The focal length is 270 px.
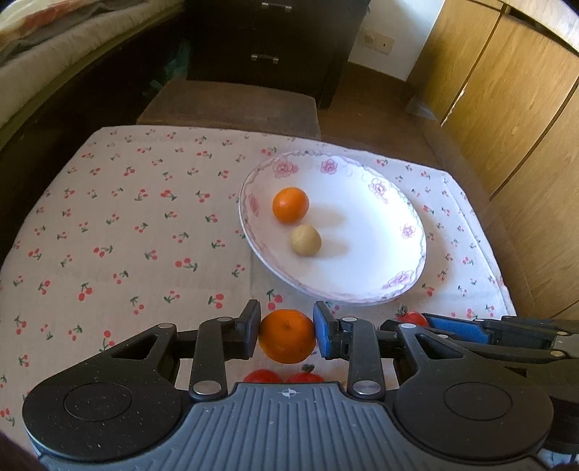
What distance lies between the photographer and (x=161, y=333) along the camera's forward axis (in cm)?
8.7

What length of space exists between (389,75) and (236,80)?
0.801 meters

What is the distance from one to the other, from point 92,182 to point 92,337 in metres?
0.177

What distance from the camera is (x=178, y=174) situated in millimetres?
276

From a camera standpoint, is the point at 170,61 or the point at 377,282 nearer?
the point at 377,282

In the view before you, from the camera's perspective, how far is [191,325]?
0.612ft

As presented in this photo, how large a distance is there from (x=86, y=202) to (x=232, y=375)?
0.737ft

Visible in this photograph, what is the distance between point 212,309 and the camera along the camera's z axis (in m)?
0.199

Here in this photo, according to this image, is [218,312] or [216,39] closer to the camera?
[218,312]

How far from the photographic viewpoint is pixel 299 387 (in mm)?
61

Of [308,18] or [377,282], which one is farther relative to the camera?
[308,18]

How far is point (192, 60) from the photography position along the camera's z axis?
2.355 feet

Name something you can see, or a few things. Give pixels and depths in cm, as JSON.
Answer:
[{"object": "white floral plate", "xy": [372, 253], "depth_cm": 25.9}, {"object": "dark drawer cabinet", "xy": [267, 40], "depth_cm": 69.1}, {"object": "small tan round fruit", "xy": [306, 241], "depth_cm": 22.6}, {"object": "brown stool", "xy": [231, 104], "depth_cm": 37.6}, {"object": "cherry-print cloth", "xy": [126, 236], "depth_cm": 21.4}, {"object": "orange mandarin", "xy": [287, 336], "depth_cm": 13.2}]

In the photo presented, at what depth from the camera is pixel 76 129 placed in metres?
0.282

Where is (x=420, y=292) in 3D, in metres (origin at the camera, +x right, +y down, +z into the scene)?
(0.132, 0.048, 0.250)

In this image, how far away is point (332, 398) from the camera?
0.188 feet

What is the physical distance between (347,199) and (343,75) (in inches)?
44.11

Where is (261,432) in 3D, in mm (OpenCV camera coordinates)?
(-6, 39, 46)
